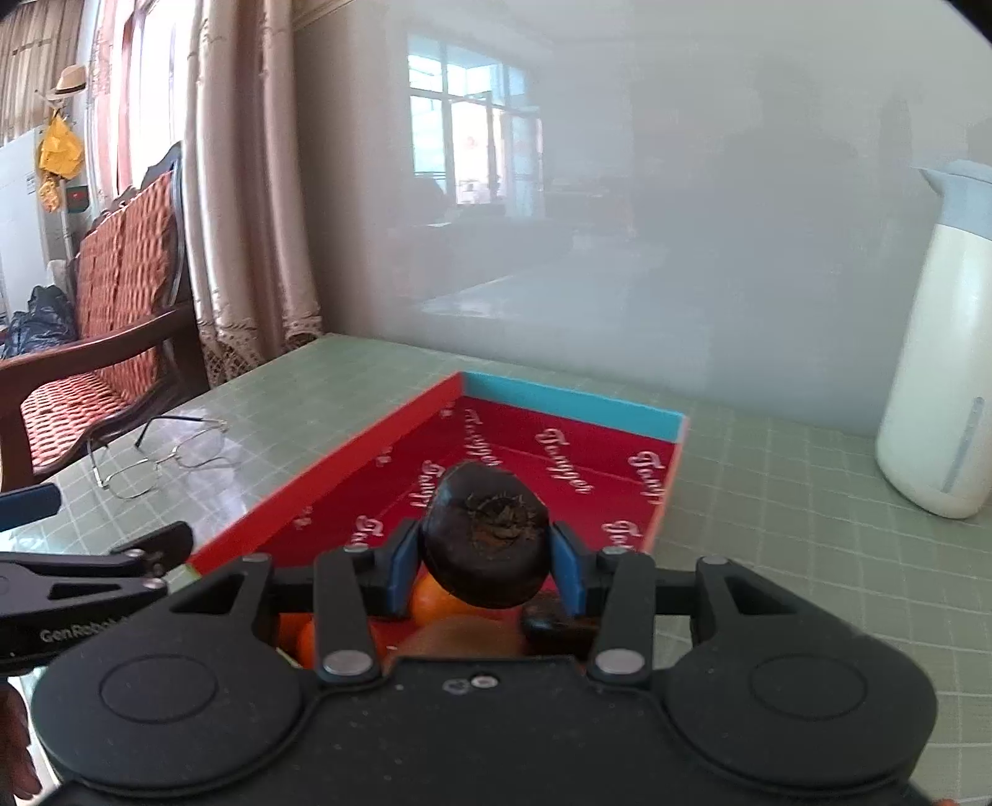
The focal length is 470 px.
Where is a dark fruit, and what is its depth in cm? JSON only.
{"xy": [483, 527], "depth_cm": 11.7}
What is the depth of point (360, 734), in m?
0.044
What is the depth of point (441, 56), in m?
0.429
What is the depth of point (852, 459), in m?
0.309
